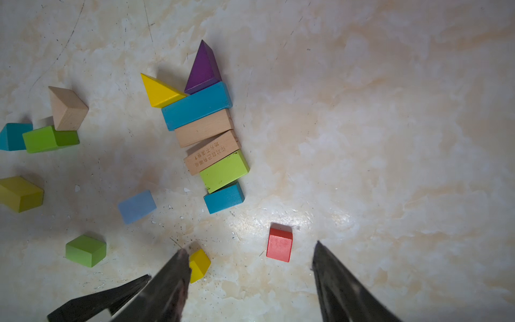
From the camera's view, the hand is located, with respect to the red cube at pixel x=279, y=245, on the left.
Increasing the gripper's distance from the teal block at pixel x=224, y=197 requires a lateral move to the right.
